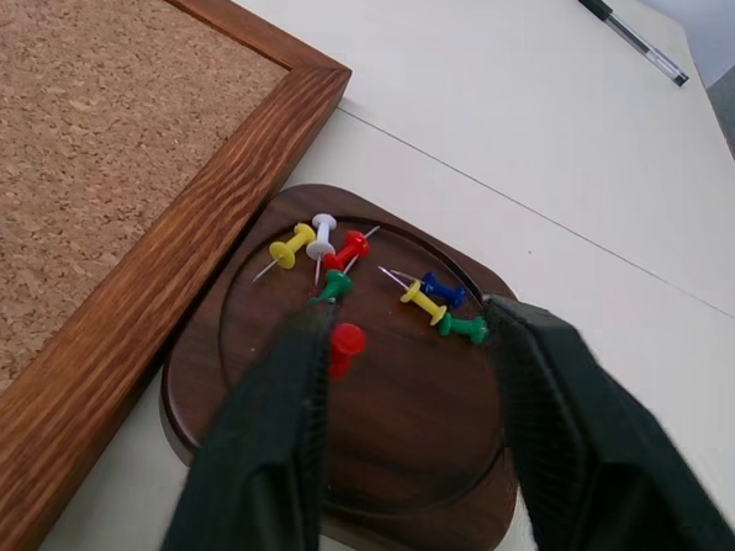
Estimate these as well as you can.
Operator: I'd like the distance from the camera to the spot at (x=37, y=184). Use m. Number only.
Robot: 0.114
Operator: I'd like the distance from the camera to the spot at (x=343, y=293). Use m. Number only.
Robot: 0.140
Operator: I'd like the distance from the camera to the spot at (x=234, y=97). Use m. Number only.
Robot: 0.159
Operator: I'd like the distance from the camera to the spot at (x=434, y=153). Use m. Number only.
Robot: 0.213
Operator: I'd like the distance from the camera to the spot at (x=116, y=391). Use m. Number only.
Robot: 0.096
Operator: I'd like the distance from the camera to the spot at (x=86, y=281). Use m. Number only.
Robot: 0.108
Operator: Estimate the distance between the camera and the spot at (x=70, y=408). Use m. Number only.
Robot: 0.092
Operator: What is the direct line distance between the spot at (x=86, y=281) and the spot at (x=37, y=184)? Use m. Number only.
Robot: 0.029
